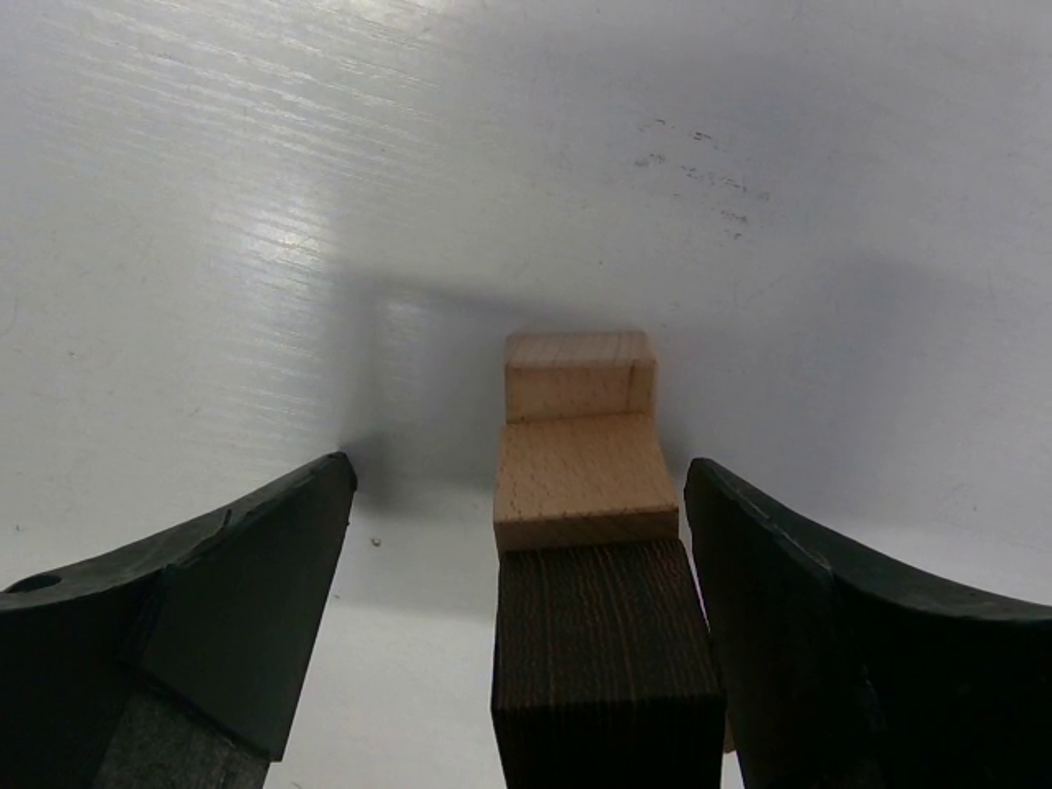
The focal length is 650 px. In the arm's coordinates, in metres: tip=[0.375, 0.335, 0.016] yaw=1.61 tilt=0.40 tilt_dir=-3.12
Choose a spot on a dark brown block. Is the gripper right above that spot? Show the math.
Dark brown block: pixel (605, 666)
Going straight down, the gripper lands at: (516, 471)
Gap right in the picture ≈ 0.015 m
Gap up in the picture ≈ 0.014 m (measured parallel to the ground, though from here the point appears below the landing spot)
Picture right, in the arm's axes = (cos(yaw), sin(yaw)) = (cos(1.61), sin(1.61)) = (-0.039, 0.999)
Picture up, in the arm's axes = (-sin(yaw), cos(yaw)) = (-0.999, -0.039)
Move = gap right × picture right + gap up × picture up = 0.015 × (-0.039, 0.999) + 0.014 × (-0.999, -0.039) = (-0.015, 0.014) m
Goal = tip + move = (0.375, 0.335) + (-0.015, 0.014) = (0.360, 0.349) m
Length of the move = √((-0.015)² + 0.014²) = 0.021 m
Lined up (within 0.02 m)? 0.021 ≥ 0.02, so no
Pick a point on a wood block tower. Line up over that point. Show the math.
Wood block tower: pixel (584, 477)
Going straight down, the gripper lands at: (516, 471)
Gap right in the picture ≈ 0.014 m
Gap up in the picture ≈ 0.021 m
Picture right, in the arm's axes = (cos(yaw), sin(yaw)) = (cos(1.61), sin(1.61)) = (-0.039, 0.999)
Picture up, in the arm's axes = (-sin(yaw), cos(yaw)) = (-0.999, -0.039)
Move = gap right × picture right + gap up × picture up = 0.014 × (-0.039, 0.999) + 0.021 × (-0.999, -0.039) = (-0.022, 0.013) m
Goal = tip + move = (0.375, 0.335) + (-0.022, 0.013) = (0.353, 0.348) m
Length of the move = √((-0.022)² + 0.013²) = 0.026 m
Lined up to begin with (within 0.02 m)? 0.026 ≥ 0.02, so no
